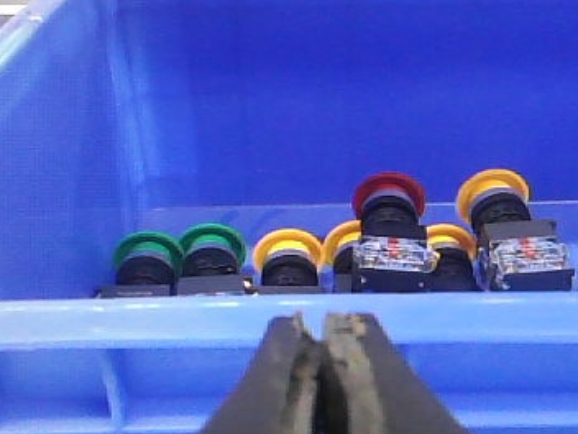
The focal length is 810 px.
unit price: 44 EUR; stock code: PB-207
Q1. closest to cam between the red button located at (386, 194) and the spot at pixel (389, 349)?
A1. the spot at pixel (389, 349)

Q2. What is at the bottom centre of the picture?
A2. It is a dark gripper with two worn fingertips.

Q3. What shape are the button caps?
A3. Round, like discs

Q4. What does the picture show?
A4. A gripper is in front of a blue plastic bin holding green, yellow and red push buttons with black bodies.

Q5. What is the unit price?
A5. The unit price is 44 EUR.

